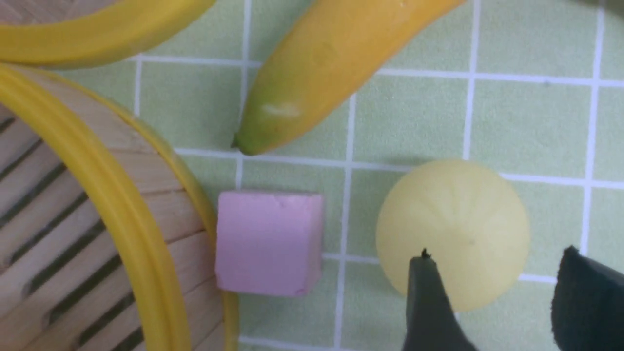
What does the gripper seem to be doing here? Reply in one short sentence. It seems to be reaching to pick up the pale piece lying in front of its fingers.
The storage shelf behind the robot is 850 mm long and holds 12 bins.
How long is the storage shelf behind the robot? 850 mm
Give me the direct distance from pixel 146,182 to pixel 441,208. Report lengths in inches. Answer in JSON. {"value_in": 4.0}
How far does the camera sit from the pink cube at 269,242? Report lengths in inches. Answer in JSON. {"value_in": 6.3}
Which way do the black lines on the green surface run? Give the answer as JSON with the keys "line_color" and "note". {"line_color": "white", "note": "The lines on the green surface are white, not black, and they cross to form a grid."}
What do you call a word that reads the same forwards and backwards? A palindrome
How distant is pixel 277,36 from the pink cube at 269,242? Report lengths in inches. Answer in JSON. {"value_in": 3.6}
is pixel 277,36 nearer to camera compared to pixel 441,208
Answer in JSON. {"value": false}
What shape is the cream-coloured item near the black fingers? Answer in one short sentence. It is roughly round and looks like a disc.
